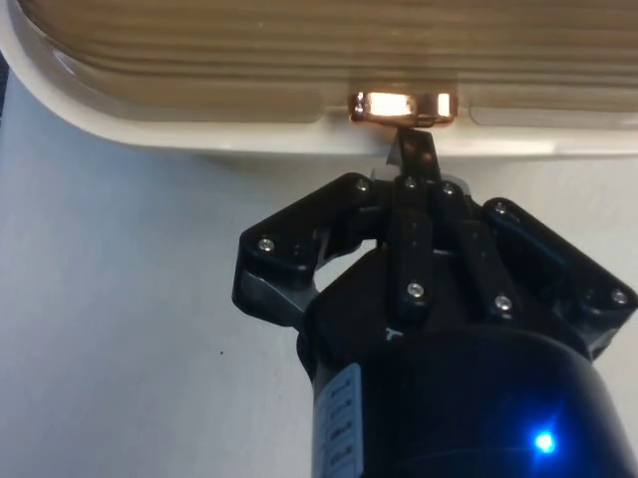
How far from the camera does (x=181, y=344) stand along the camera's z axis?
45.0 centimetres

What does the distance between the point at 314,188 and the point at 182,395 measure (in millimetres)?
184

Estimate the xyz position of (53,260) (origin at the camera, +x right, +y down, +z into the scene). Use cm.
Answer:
(-19.1, 0.8, 43.7)

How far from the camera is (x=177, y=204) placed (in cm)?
43.4

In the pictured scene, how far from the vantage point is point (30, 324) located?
0.444 m

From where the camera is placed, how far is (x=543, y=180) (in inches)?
17.35

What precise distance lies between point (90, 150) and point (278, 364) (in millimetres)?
204

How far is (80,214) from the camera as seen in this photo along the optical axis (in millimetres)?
433

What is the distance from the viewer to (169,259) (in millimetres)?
440

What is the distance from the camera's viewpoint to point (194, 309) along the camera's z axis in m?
0.446

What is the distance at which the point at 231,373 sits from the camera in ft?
1.492

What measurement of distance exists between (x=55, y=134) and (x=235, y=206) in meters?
0.133

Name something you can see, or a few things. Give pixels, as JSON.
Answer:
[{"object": "shiny copper handle", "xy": [402, 107]}]

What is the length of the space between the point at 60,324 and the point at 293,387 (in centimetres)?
17.7

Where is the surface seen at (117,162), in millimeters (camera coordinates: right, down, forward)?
(-143, -61, 428)
